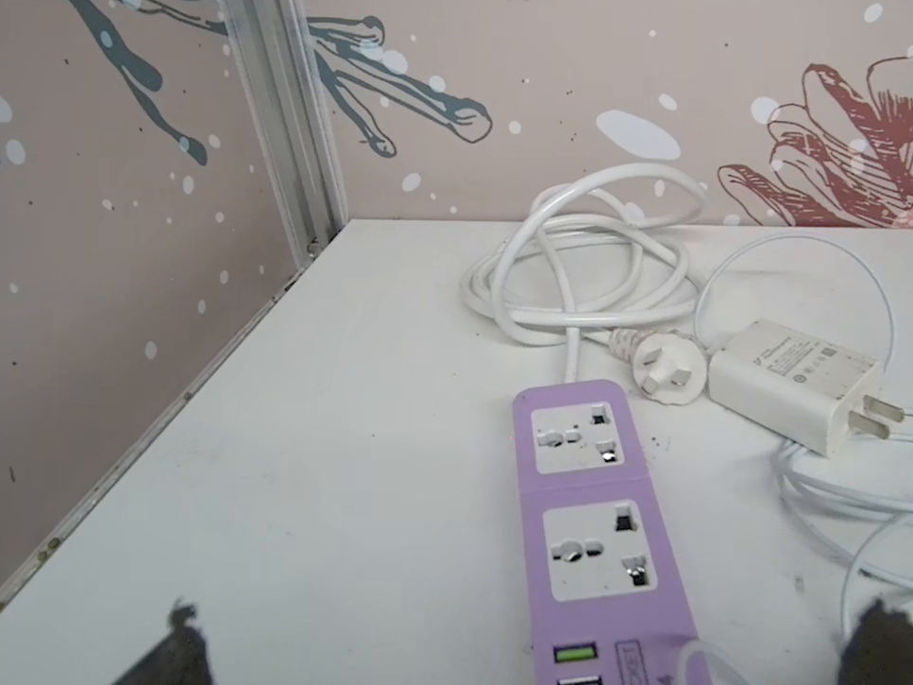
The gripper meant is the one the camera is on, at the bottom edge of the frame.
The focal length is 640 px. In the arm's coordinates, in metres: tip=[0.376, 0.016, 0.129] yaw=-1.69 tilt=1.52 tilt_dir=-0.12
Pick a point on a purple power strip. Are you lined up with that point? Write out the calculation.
Purple power strip: pixel (591, 522)
Going straight down, the gripper lands: below the picture
Offset right in the picture ≈ 0.022 m
Offset up in the picture ≈ 0.096 m
Picture right, in the arm's axes = (cos(yaw), sin(yaw)) = (cos(-1.69), sin(-1.69)) = (-0.119, -0.993)
Picture up, in the arm's axes = (-sin(yaw), cos(yaw)) = (0.993, -0.119)
Move = offset right × picture right + offset up × picture up = 0.022 × (-0.119, -0.993) + 0.096 × (0.993, -0.119) = (0.093, -0.033) m
Target = tip + move = (0.376, 0.016) + (0.093, -0.033) = (0.469, -0.017) m
Length of the move = √(0.093² + (-0.033)²) = 0.099 m
Lined up (within 0.02 m)? 0.099 ≥ 0.02, so no
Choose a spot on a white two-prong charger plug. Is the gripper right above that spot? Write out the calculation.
White two-prong charger plug: pixel (793, 388)
Going straight down, the gripper lands: below the picture
Offset right in the picture ≈ 0.113 m
Offset up in the picture ≈ 0.156 m
Picture right, in the arm's axes = (cos(yaw), sin(yaw)) = (cos(-1.69), sin(-1.69)) = (-0.119, -0.993)
Picture up, in the arm's axes = (-sin(yaw), cos(yaw)) = (0.993, -0.119)
Move = offset right × picture right + offset up × picture up = 0.113 × (-0.119, -0.993) + 0.156 × (0.993, -0.119) = (0.141, -0.131) m
Target = tip + move = (0.376, 0.016) + (0.141, -0.131) = (0.517, -0.115) m
Length of the move = √(0.141² + (-0.131)²) = 0.192 m
Lined up (within 0.02 m)? 0.192 ≥ 0.02, so no
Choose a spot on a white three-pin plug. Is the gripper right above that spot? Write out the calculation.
White three-pin plug: pixel (670, 379)
Going straight down, the gripper lands: below the picture
Offset right in the picture ≈ 0.067 m
Offset up in the picture ≈ 0.179 m
Picture right, in the arm's axes = (cos(yaw), sin(yaw)) = (cos(-1.69), sin(-1.69)) = (-0.119, -0.993)
Picture up, in the arm's axes = (-sin(yaw), cos(yaw)) = (0.993, -0.119)
Move = offset right × picture right + offset up × picture up = 0.067 × (-0.119, -0.993) + 0.179 × (0.993, -0.119) = (0.170, -0.088) m
Target = tip + move = (0.376, 0.016) + (0.170, -0.088) = (0.546, -0.072) m
Length of the move = √(0.170² + (-0.088)²) = 0.191 m
Lined up (within 0.02 m)? 0.191 ≥ 0.02, so no
